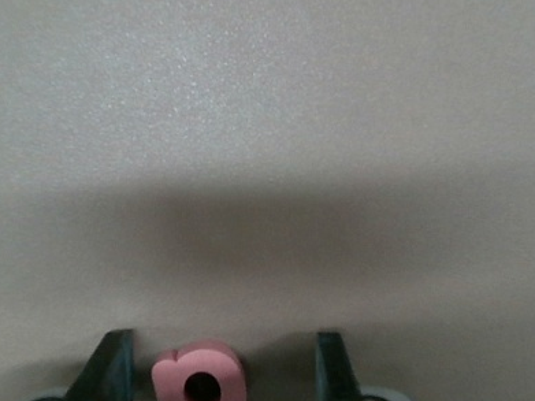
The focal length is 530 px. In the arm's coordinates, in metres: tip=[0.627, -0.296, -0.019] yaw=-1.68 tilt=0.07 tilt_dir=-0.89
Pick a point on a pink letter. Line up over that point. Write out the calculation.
Pink letter: pixel (200, 385)
Where the gripper would land: (224, 358)
Offset right in the picture ~ -0.007 m
Offset up in the picture ~ -0.004 m
Picture right, in the arm's axes = (cos(yaw), sin(yaw)) = (cos(-1.68), sin(-1.68)) = (-0.109, -0.994)
Picture up, in the arm's axes = (-sin(yaw), cos(yaw)) = (0.994, -0.109)
Move = offset right * picture right + offset up * picture up = -0.007 * (-0.109, -0.994) + (-0.004) * (0.994, -0.109) = (-0.003, 0.007) m
Goal = tip + move = (0.627, -0.296) + (-0.003, 0.007) = (0.624, -0.289) m
Distance to move = sqrt((-0.003)**2 + 0.007**2) = 0.008 m
Lined up to begin with (within 0.02 m)? 0.008 < 0.02, so yes
